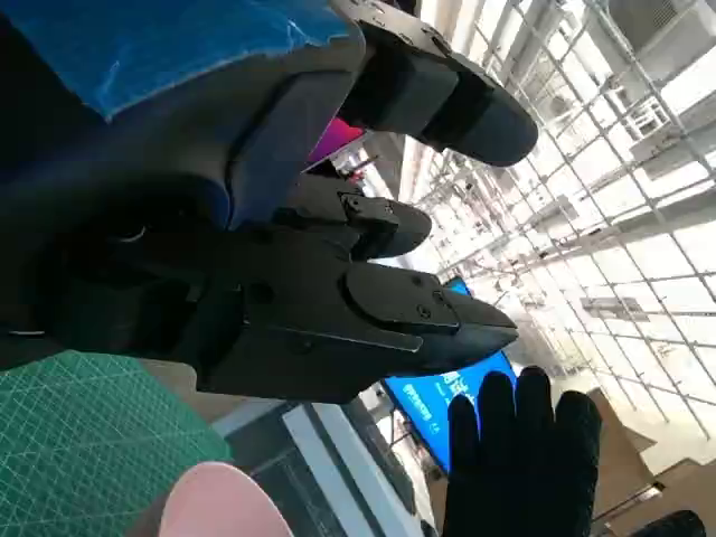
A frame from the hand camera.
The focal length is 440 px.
### I'd like the distance from the camera to the spot at (225, 453).
1.9 ft

### Of the spot at (22, 507) and the spot at (500, 199), which is a longer way from the camera?
the spot at (500, 199)

### Estimate the camera's range to the spot at (380, 171).
15.2 ft

### For the spot at (443, 191) and the spot at (611, 457), how much farther from the camera is the first?
6.7 ft

### What distance is the spot at (308, 441) from the camera at?
3.3 ft

### need distance the spot at (500, 199) to the spot at (611, 457)
10.1 ft

